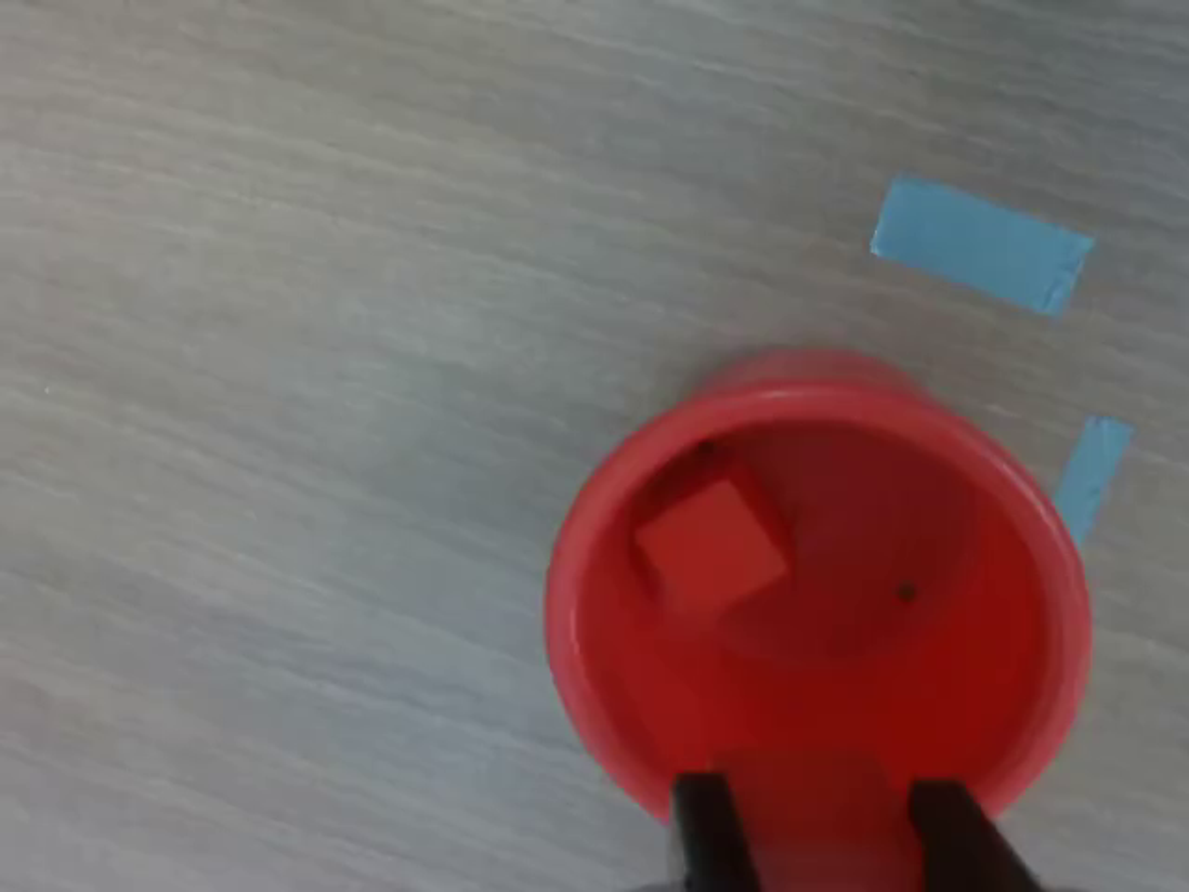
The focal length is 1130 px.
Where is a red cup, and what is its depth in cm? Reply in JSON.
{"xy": [905, 630], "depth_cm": 26.7}
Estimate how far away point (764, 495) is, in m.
0.263
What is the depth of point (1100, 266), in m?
0.245
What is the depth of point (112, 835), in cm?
34.3
